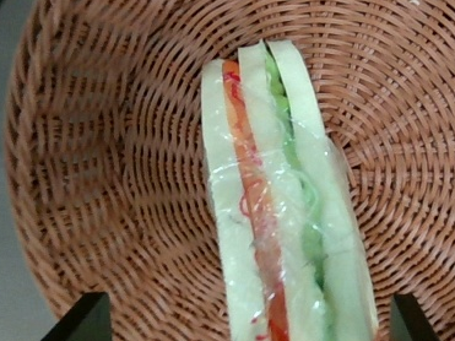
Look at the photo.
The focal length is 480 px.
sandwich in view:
Yes.
